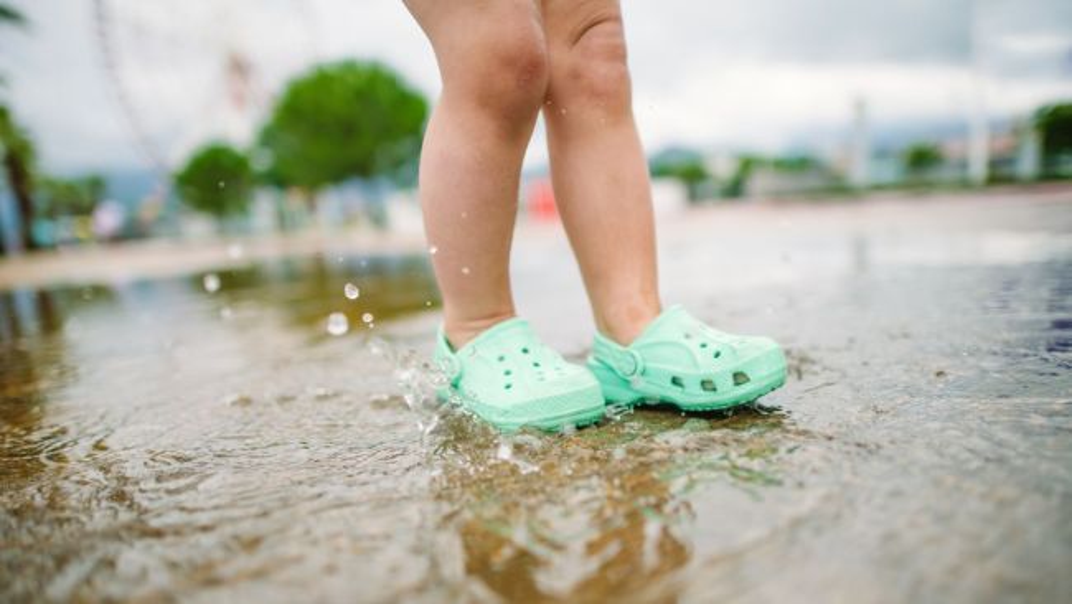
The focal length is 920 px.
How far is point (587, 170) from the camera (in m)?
0.787
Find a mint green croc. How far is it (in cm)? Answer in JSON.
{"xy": [686, 365], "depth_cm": 69.4}
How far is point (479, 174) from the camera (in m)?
0.722
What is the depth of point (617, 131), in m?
0.794
